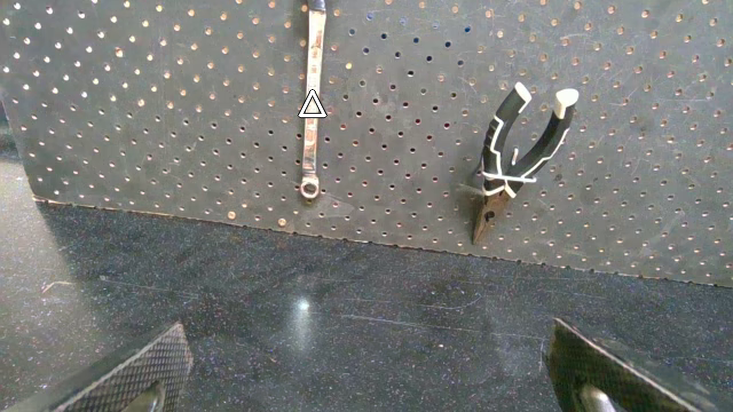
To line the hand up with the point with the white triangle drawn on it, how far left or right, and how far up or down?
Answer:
5.6 cm left, 1.1 cm up
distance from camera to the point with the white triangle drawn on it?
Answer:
31.8 cm
